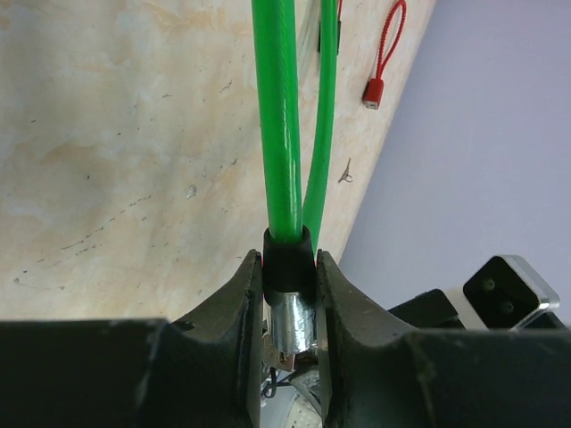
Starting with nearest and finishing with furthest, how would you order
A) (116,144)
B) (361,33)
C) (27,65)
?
(27,65) → (116,144) → (361,33)

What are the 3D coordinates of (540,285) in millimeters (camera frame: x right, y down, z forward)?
(160, 46, 220)

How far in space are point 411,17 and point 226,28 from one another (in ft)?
1.586

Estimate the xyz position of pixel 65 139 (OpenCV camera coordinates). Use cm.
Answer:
(-8.3, -2.8, 12.8)

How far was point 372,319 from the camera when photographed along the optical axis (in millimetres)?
77

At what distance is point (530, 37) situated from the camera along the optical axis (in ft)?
2.219

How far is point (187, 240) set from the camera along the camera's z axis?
0.223 meters

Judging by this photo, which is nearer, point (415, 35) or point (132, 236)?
point (132, 236)

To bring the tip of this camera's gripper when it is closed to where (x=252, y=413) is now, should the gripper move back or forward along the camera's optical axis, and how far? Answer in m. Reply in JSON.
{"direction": "back", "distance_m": 0.052}

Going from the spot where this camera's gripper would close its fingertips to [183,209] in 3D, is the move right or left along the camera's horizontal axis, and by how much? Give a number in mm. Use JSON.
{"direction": "left", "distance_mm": 64}

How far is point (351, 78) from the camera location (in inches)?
15.47

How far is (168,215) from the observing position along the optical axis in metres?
0.197

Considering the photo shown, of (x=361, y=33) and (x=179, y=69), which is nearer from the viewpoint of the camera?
(x=179, y=69)

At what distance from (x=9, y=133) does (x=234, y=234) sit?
0.179 meters

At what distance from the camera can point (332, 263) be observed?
0.128m

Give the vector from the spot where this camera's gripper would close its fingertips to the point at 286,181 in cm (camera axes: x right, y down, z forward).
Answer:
(-0.2, -3.0, -3.9)

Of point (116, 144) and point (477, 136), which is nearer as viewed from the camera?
point (116, 144)

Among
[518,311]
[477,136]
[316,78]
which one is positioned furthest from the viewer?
[477,136]

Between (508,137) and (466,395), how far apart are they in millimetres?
805

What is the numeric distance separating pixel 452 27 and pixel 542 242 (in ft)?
1.561

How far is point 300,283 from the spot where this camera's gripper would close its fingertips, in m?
0.022

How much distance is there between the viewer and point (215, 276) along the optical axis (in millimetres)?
276

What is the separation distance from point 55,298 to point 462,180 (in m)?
0.747

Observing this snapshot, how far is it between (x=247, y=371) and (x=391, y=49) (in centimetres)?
50.3

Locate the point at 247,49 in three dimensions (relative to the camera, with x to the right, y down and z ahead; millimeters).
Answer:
(-25, -98, 205)

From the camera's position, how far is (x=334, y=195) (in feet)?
1.702

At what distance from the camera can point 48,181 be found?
0.128 metres
